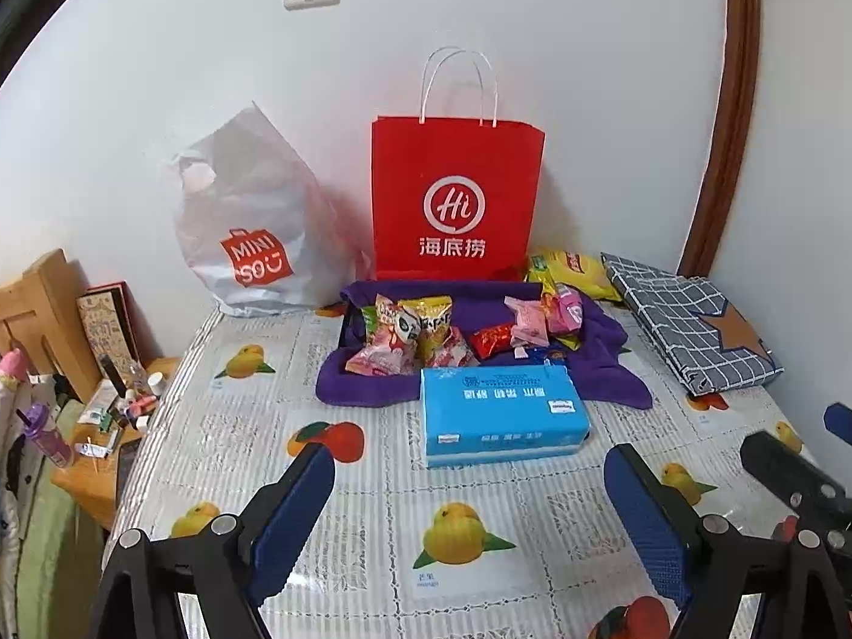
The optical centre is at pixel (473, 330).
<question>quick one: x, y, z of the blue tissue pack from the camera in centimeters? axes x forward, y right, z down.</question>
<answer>33.2, 3.2, 6.0</answer>
